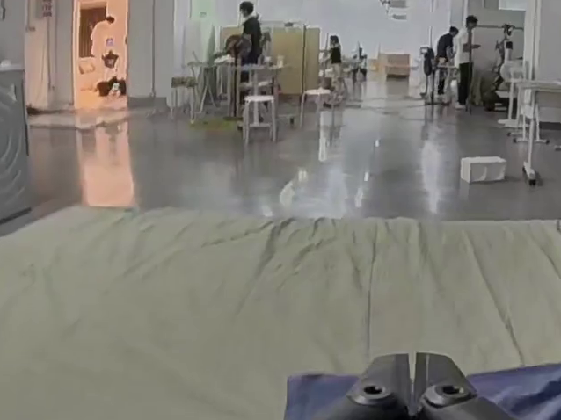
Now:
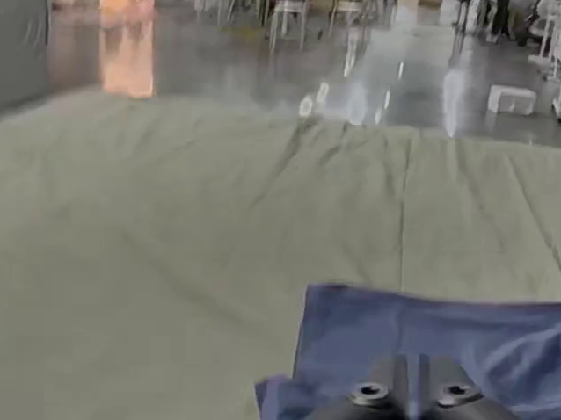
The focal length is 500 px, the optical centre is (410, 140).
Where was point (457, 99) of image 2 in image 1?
[434, 172]
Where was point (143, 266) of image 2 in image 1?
[148, 372]
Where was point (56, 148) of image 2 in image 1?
[55, 267]
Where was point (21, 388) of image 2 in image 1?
out of view
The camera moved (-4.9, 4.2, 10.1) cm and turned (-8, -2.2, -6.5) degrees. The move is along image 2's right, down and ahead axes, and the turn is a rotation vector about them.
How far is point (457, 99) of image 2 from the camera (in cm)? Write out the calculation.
Match in image 1: (434, 172)
Lens distortion: small
Without the rotation = (434, 172) rotated by (8, 2.2, 6.5) degrees = (453, 106)
Disparity in y = 106 - 99 = 7 px, too small to triangulate
Depth: about 386.7 cm
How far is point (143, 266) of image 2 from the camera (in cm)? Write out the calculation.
Match in image 1: (148, 372)
Lens distortion: too large to triangulate
Depth: about 50.8 cm
